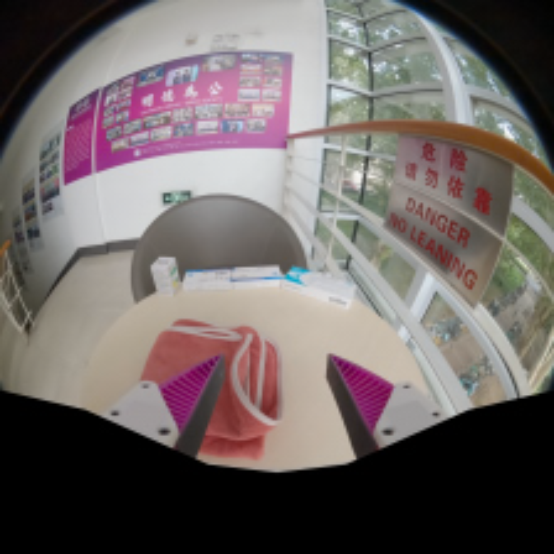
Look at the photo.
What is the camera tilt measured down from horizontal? 33°
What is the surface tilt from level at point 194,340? 7°
